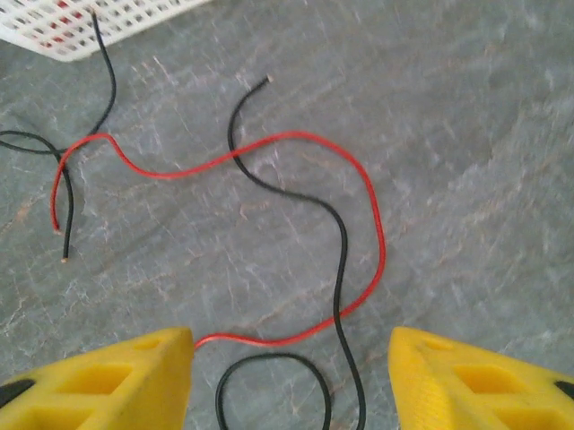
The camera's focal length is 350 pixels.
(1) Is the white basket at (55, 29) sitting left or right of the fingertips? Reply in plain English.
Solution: I'm going with left.
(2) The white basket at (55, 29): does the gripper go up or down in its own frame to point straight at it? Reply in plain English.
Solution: Shift up.
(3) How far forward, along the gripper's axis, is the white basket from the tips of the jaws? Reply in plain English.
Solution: The white basket is 8.6in ahead.
